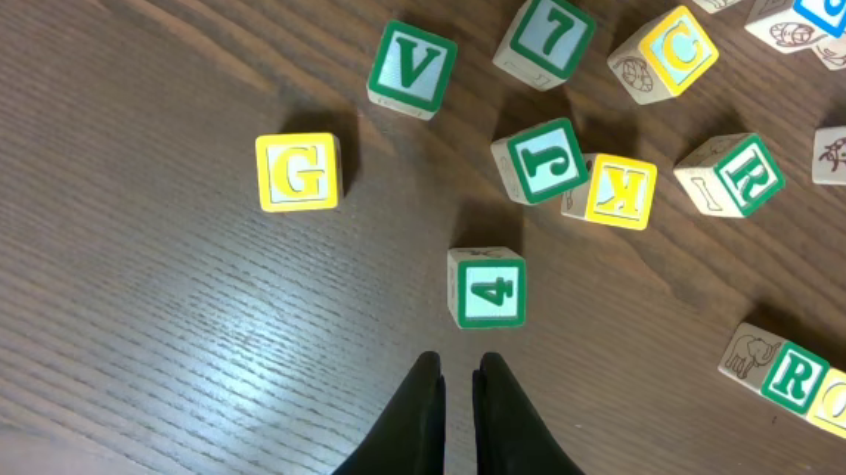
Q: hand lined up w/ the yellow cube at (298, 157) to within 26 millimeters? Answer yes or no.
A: No
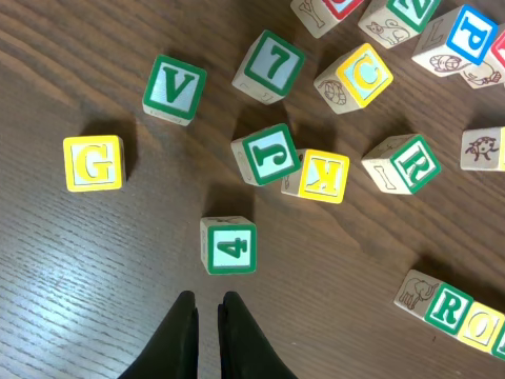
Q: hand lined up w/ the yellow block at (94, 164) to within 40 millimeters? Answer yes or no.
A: No
